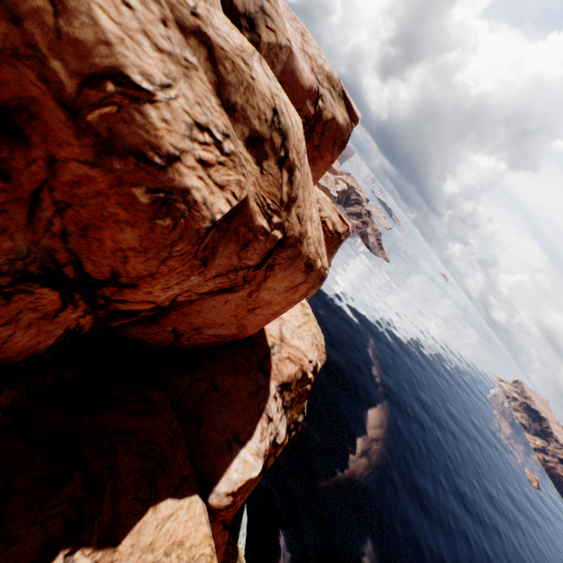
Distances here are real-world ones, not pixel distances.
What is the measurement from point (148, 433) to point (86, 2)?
40.0 feet

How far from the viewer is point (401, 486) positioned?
1879 inches

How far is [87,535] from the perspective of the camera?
775 centimetres

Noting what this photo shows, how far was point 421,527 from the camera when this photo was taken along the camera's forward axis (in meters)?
45.5

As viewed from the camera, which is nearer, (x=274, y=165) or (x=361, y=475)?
(x=274, y=165)

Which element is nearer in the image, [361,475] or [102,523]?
[102,523]

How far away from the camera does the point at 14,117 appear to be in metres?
4.93

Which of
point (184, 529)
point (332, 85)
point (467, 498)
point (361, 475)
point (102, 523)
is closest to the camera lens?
point (102, 523)

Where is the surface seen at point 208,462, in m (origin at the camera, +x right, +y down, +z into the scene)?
(-3.76, 9.36, 14.58)

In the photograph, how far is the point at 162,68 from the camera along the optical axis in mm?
6254

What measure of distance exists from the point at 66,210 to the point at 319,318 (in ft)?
185

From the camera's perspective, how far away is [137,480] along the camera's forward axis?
9.73 m

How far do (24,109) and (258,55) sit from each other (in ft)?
23.5

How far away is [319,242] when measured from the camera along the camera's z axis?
15.8 metres

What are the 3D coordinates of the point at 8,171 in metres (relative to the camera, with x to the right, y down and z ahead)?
(-5.06, -2.03, 5.21)

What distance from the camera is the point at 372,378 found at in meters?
62.1

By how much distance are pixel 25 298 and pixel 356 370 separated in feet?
196

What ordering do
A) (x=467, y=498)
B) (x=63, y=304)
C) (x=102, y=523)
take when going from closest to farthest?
(x=63, y=304) → (x=102, y=523) → (x=467, y=498)

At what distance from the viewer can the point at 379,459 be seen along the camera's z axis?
47.6 metres

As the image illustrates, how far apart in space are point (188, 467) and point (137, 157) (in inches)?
509

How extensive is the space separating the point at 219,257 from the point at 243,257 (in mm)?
886

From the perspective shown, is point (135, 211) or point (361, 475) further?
point (361, 475)

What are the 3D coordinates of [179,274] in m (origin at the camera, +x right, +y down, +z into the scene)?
(-2.78, -0.18, 7.65)
